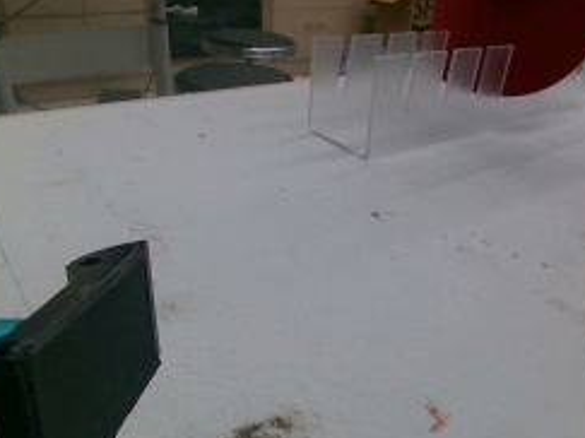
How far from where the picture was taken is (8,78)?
1.761 m

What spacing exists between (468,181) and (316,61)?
5.41 inches

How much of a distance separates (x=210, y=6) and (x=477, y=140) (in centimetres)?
234.9

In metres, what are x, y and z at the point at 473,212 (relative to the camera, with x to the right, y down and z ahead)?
(0.103, -0.003, 0.293)

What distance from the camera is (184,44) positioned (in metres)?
2.506

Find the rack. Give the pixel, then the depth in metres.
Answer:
(415, 87), 0.351 metres

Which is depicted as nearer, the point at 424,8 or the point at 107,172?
the point at 107,172

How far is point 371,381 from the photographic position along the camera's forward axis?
0.583 ft

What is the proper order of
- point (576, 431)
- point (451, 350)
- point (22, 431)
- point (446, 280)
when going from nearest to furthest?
1. point (22, 431)
2. point (576, 431)
3. point (451, 350)
4. point (446, 280)

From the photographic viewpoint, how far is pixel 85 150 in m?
0.345

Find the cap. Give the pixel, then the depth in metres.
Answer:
[535, 15], 0.385 metres

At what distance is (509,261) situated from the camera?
25.0 centimetres

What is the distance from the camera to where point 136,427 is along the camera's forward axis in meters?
0.159

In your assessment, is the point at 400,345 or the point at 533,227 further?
the point at 533,227

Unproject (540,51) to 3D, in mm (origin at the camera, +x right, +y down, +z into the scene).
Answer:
(190, -128, 393)

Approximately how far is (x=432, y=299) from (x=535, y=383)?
55 millimetres

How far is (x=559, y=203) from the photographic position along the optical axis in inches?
12.15

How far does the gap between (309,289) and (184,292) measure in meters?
0.052

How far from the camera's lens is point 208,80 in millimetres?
1360
